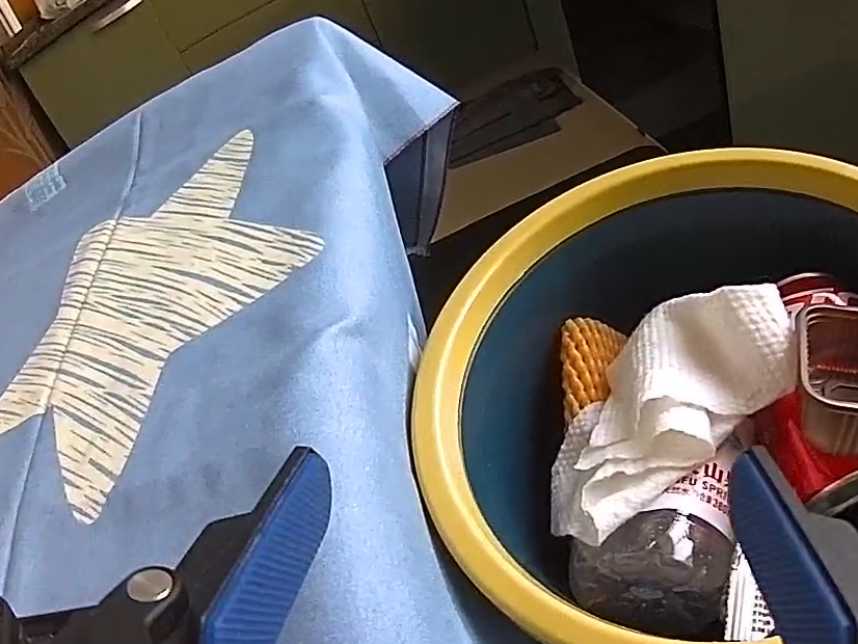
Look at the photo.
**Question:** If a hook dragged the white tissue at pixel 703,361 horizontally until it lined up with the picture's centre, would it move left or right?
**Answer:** left

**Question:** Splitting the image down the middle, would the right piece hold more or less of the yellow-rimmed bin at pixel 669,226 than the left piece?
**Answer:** more

